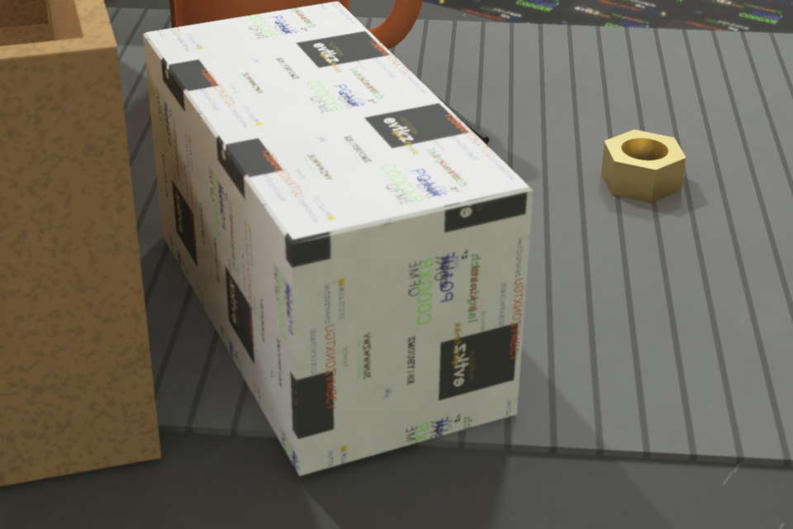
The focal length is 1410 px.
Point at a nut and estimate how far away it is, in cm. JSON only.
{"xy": [643, 165], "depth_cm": 48.8}
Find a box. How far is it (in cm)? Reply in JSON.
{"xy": [339, 231], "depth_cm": 33.7}
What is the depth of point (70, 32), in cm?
38.7
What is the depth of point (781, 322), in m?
0.434
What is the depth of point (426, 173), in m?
0.359
